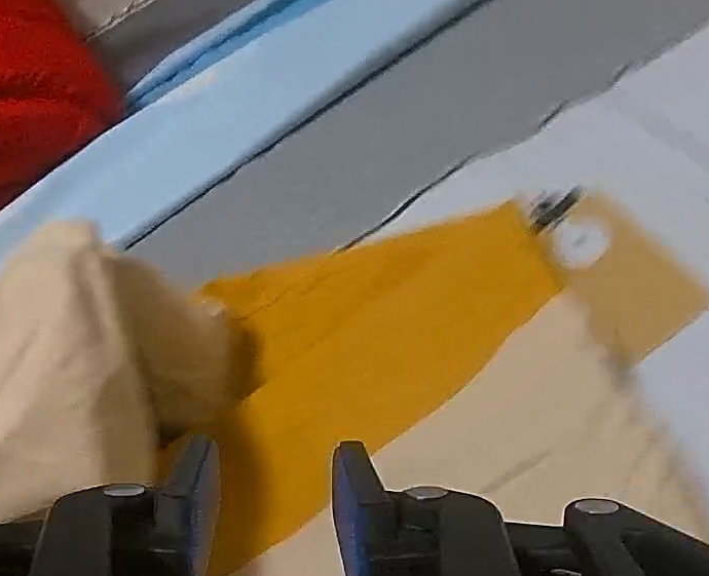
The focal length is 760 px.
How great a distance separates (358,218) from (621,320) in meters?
0.213

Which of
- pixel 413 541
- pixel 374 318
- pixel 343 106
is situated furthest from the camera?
pixel 343 106

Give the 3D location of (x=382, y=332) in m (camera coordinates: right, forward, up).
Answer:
(0.015, 0.397, -0.023)

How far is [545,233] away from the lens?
0.431 metres

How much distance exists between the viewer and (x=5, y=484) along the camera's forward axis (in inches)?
11.10

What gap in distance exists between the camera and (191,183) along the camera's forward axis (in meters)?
0.648

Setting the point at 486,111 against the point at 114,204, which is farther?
the point at 114,204

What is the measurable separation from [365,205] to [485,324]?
0.629ft

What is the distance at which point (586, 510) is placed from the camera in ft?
0.299

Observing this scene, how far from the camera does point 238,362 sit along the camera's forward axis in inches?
17.19

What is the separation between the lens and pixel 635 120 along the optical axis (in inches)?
18.25

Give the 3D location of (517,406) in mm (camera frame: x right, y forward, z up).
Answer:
(69, 317, -50)

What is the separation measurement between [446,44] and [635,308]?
0.356 m

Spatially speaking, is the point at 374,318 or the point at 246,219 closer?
the point at 374,318

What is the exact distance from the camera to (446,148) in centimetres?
53.5

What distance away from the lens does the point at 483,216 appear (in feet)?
1.416

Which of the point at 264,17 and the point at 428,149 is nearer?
the point at 428,149

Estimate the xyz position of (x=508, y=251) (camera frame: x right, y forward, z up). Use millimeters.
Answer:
(80, 393, 19)

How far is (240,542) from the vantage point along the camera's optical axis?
340 millimetres

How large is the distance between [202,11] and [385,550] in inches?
39.21

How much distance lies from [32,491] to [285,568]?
116mm

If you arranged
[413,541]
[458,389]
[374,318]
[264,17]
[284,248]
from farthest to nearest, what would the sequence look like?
[264,17] > [284,248] > [374,318] > [458,389] > [413,541]

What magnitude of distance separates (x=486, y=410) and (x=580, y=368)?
0.044 metres
